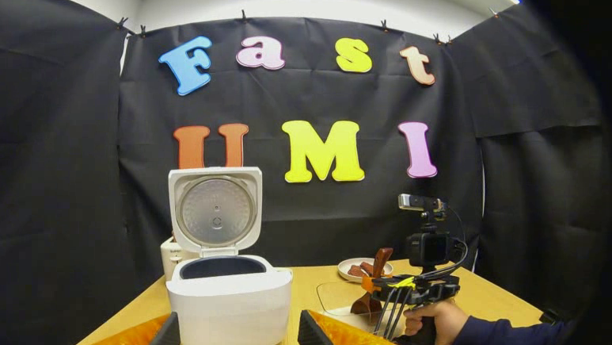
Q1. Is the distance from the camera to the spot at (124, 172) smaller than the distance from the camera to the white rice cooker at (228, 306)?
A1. Nope.

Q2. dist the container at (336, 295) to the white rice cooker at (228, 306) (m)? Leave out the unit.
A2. 0.403

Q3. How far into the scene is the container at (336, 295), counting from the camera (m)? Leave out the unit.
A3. 0.629

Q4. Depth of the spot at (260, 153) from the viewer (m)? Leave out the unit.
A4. 1.011

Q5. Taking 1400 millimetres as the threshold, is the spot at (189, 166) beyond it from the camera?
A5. Nope.

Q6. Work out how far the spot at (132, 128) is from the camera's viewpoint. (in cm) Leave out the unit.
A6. 89.1

